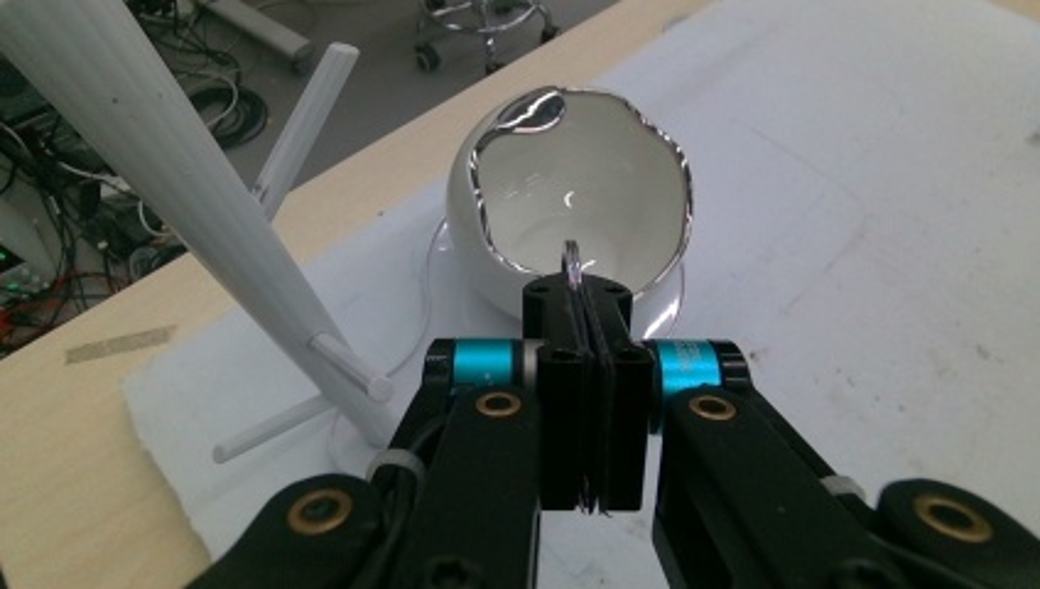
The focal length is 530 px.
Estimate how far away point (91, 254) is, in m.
1.106
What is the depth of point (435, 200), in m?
0.385
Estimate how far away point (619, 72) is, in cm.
46.0
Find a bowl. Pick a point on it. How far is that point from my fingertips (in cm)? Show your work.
Where the fingertips would meet: pixel (565, 330), depth ~ 11.4 cm
Bowl: pixel (567, 170), depth ~ 32.6 cm
Ahead = object depth - fingertip depth = 32.6 - 11.4 = 21.2 cm
Right of the fingertips ~ 1.9 cm
Down from the fingertips ~ -8.3 cm
Straight-line distance = sqrt(ahead**2 + right**2 + down**2) = sqrt(21.2**2 + 1.9**2 + (-8.3)**2) = 22.8 cm
